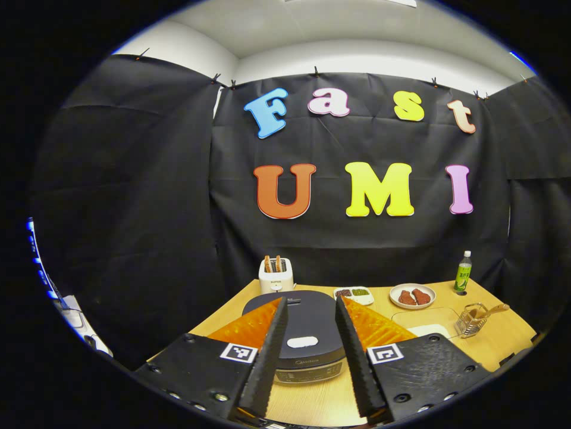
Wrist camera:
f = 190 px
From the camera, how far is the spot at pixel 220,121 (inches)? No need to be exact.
38
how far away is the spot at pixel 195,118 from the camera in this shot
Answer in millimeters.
838
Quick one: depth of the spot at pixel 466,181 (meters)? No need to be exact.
0.64
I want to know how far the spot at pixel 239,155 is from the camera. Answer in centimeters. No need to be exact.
98
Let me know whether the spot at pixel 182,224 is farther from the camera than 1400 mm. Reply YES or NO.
NO
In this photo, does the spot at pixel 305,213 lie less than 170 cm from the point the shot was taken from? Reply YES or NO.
YES
